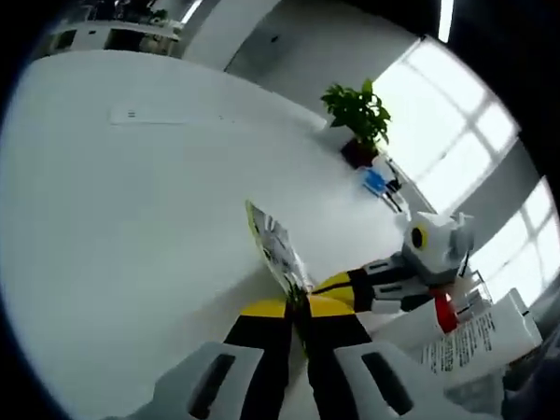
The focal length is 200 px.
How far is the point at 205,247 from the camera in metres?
0.178

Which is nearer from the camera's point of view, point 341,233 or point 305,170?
point 341,233

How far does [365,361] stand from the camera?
4.6cm

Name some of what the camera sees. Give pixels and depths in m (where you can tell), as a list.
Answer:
- table (114,225)
- sachet (274,248)
- leafy potted plant (357,122): 0.720 m
- white tube (469,342)

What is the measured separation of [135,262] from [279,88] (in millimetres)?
2822

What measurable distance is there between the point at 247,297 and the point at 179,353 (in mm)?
83

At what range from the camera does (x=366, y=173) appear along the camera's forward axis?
0.729 m

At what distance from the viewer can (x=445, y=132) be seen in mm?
1527

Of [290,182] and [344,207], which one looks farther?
[344,207]

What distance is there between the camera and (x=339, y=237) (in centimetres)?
34.0

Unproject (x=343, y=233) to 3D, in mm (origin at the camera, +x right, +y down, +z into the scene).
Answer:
(119, 45, 360)

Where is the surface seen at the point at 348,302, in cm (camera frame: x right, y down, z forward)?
(7.0, 9.6, 17.9)

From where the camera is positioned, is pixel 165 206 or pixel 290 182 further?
pixel 290 182

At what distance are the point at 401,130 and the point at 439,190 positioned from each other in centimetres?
83.4

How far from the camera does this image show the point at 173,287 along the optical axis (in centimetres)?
13.4

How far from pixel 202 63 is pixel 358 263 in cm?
272.6

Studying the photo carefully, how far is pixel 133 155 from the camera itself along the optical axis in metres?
0.186

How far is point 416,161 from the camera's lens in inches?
71.40
